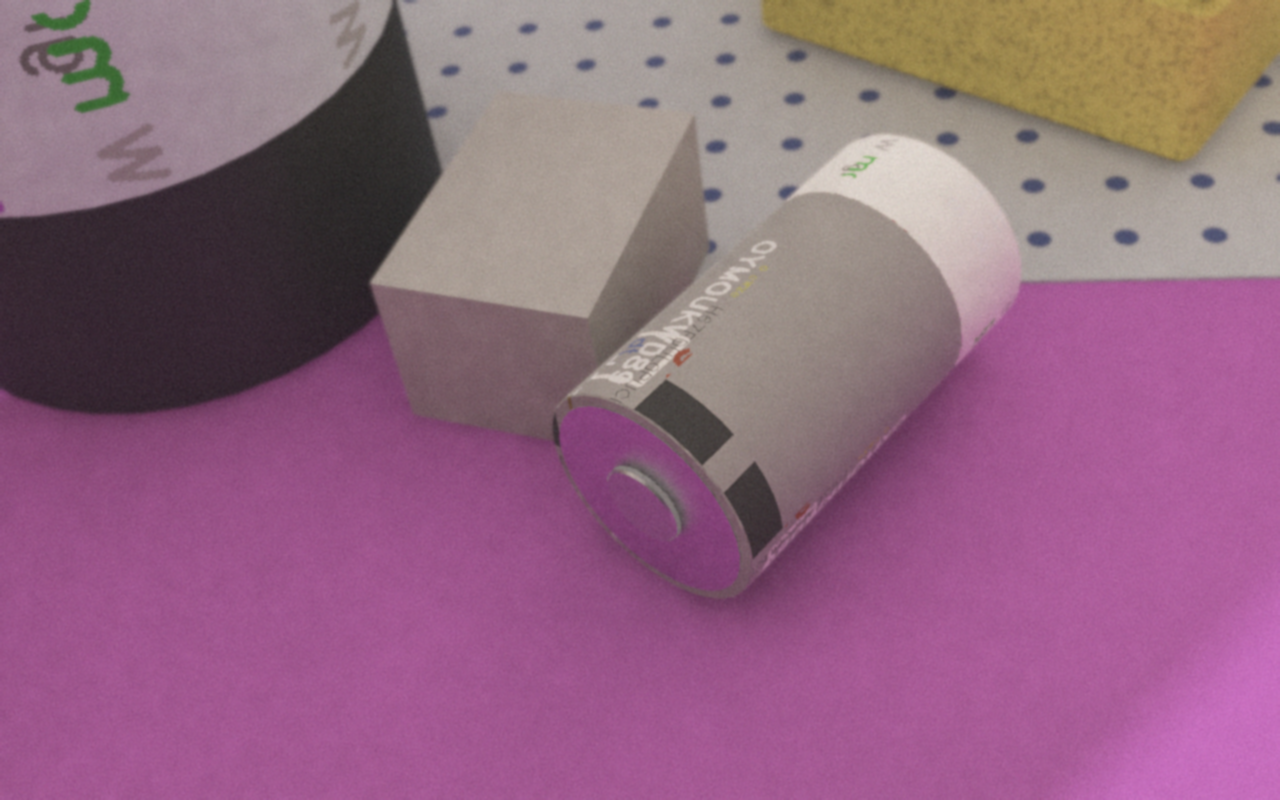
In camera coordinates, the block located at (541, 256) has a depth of 21.1 cm.
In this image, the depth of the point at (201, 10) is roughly 19.8 cm.
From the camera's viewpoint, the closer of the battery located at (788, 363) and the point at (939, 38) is the battery located at (788, 363).
